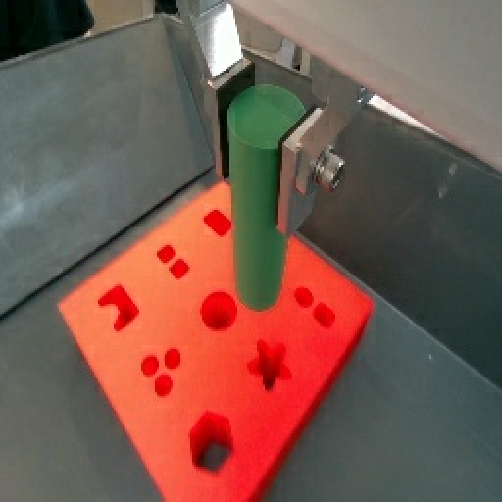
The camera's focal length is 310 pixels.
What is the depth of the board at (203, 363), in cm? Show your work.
Physical size ≈ 23.1 cm
Endpoints: (124, 424), (331, 266)
Size in the image = √((331 - 124)² + (424 - 266)²) = 260 px
Depth = focal length · physical size / size in the image = 310 · 23.1 / 260 = 27.5 cm
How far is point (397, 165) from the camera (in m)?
0.328
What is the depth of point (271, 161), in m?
0.117
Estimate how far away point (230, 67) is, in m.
0.126
